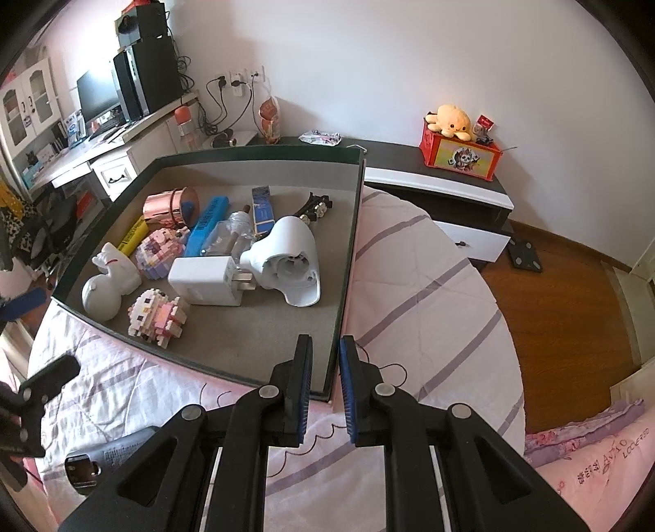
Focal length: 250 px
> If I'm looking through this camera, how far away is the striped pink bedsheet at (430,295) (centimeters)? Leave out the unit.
19.2
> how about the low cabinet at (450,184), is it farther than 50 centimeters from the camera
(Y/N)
Y.
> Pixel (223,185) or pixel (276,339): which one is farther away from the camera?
pixel (223,185)
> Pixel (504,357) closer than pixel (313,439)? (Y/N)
N.
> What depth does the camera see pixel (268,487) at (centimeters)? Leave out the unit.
11.6
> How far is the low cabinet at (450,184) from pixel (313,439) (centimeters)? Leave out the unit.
97.0
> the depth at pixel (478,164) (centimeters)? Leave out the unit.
82.1
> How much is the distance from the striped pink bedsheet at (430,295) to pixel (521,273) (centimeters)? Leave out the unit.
132.3
